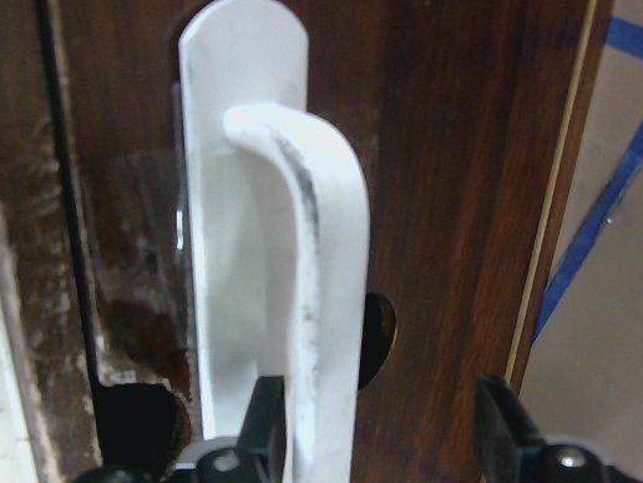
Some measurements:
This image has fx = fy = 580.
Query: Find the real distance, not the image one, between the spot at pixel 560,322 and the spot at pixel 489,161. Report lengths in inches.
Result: Around 3.8 in.
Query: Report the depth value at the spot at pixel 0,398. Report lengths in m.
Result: Around 0.124 m.
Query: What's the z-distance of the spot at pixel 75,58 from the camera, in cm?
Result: Around 10.4 cm.
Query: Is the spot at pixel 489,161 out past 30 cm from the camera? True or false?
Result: False.
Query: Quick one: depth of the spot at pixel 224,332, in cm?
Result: Around 13.8 cm.
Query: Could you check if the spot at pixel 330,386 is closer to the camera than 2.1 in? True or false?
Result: False.
